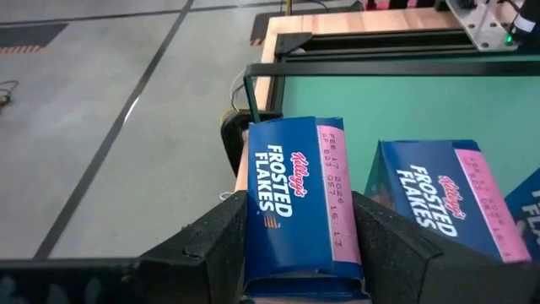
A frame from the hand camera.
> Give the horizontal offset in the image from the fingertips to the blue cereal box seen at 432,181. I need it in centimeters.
5.4 cm right.
